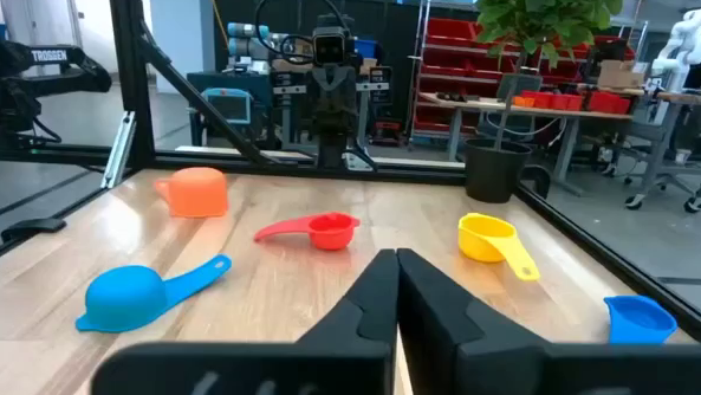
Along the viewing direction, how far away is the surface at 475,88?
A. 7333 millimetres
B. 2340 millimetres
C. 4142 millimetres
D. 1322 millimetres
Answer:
C.
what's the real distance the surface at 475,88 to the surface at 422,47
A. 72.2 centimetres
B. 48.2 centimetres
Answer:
A.
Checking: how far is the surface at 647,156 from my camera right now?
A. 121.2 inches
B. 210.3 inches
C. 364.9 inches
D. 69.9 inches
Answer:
A.
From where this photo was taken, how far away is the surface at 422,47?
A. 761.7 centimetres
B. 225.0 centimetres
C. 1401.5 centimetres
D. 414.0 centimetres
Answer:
D.
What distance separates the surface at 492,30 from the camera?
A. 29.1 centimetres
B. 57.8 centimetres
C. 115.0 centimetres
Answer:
B.
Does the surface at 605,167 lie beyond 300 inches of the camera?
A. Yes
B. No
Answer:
B.
